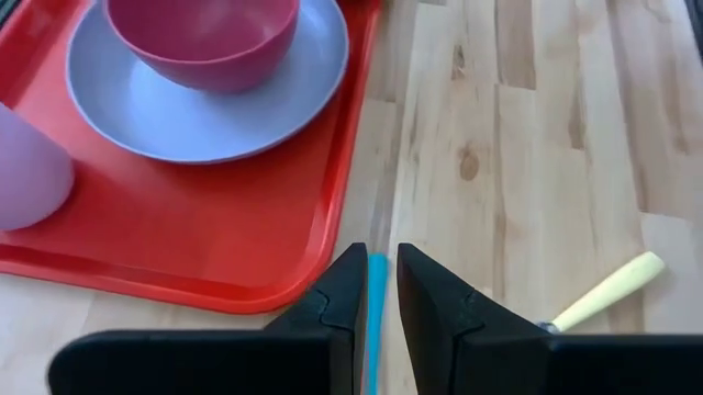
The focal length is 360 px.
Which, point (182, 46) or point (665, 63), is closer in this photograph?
point (182, 46)

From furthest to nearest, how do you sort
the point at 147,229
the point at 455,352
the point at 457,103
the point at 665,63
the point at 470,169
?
the point at 665,63, the point at 457,103, the point at 470,169, the point at 147,229, the point at 455,352

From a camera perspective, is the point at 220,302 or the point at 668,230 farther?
the point at 668,230

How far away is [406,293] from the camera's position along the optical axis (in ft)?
0.300

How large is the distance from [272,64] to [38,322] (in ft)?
0.892

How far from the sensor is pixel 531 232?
0.306 metres

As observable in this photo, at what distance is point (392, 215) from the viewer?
0.308 metres

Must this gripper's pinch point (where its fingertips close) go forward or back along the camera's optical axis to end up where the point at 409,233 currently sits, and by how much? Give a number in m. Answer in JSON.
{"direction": "forward", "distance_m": 0.193}

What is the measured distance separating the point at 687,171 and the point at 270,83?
15.97 inches

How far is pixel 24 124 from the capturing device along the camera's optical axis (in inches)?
9.93

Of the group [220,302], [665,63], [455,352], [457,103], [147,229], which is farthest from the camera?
[665,63]

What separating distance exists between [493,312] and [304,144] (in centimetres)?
28.2

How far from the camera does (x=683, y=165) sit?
336 millimetres

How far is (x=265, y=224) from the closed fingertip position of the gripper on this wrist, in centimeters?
20.7

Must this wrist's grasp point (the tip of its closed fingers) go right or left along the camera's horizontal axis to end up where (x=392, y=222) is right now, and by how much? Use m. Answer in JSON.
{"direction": "right", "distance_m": 0.023}

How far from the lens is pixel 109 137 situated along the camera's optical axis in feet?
0.940

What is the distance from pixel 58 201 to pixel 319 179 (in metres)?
0.211

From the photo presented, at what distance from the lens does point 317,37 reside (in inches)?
14.03

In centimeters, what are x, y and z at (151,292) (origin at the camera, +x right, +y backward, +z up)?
(-14.7, -25.7, -6.6)

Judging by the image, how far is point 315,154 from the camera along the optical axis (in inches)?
12.78

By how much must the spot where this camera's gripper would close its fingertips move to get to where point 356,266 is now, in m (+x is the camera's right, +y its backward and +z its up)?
(-0.009, 0.021, 0.003)

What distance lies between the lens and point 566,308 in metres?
0.283

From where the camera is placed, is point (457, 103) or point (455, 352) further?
point (457, 103)

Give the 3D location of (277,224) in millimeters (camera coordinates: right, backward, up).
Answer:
(-64, -299, -19)

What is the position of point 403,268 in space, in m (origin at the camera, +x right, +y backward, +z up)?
(0.013, -0.092, -0.017)

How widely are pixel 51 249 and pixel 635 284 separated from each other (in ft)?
1.534

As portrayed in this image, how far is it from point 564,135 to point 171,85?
0.383 meters
